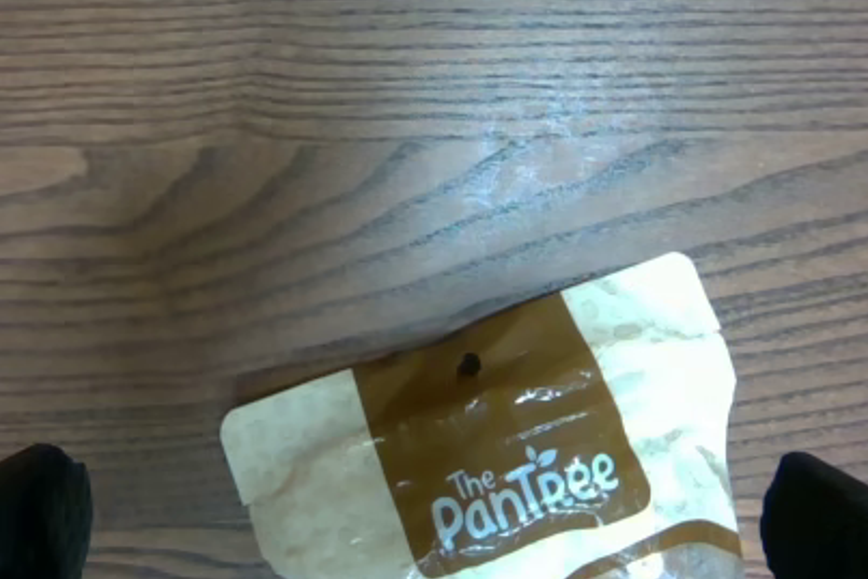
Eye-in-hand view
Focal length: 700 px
viewer distance to the brown Pantree pouch at (518, 476) - 20 cm
required lateral move for the brown Pantree pouch at (518, 476) - right
